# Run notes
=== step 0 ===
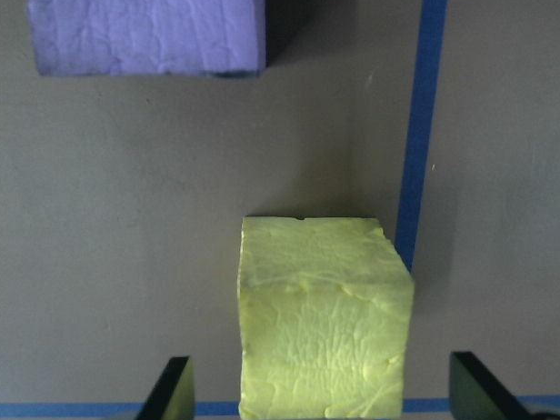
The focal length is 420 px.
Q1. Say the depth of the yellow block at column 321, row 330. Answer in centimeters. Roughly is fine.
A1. 14

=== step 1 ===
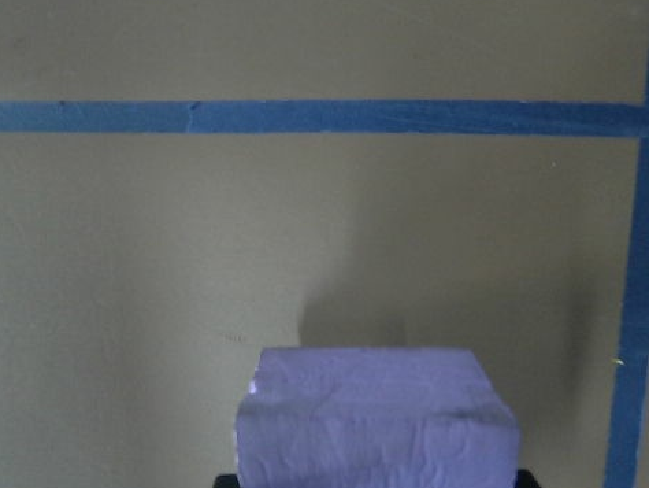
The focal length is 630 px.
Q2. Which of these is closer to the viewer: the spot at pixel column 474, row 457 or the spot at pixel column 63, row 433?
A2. spot at pixel column 474, row 457

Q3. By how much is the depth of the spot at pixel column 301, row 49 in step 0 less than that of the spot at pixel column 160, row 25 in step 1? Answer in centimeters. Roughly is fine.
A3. 3

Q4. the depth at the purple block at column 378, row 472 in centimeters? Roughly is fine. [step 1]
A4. 13

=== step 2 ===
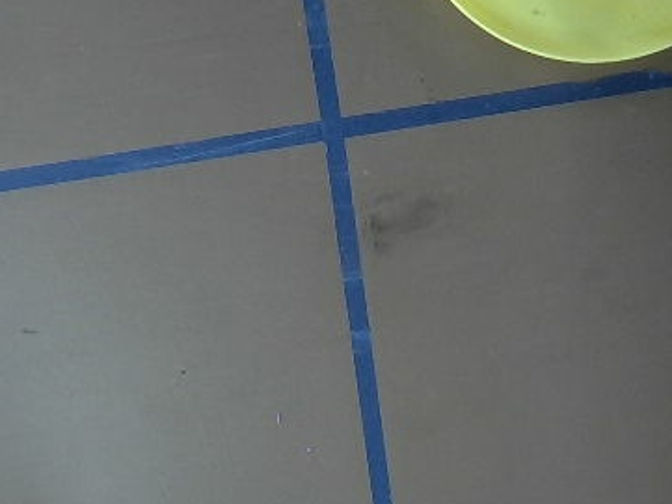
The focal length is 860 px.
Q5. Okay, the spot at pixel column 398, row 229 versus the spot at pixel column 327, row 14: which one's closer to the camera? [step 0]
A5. spot at pixel column 327, row 14

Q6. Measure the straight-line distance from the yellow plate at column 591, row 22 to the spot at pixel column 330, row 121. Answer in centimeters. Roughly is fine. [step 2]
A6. 13

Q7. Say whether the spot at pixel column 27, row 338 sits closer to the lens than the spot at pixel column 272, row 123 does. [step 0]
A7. No.

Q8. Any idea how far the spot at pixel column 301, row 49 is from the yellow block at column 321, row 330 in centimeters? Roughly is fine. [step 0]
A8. 11

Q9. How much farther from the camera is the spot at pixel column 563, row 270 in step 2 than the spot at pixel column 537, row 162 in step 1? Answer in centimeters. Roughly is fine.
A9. 25

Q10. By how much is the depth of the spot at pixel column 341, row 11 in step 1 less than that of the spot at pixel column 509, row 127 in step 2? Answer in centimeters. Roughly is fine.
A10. 24

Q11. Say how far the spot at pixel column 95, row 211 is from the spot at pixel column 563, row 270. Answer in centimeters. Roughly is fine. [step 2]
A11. 24

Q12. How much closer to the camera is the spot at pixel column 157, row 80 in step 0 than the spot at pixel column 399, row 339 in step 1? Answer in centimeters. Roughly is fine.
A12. 3

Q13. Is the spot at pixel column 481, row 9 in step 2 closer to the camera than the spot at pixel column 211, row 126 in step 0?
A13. No.

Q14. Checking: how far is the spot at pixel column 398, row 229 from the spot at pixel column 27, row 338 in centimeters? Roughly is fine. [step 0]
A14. 20

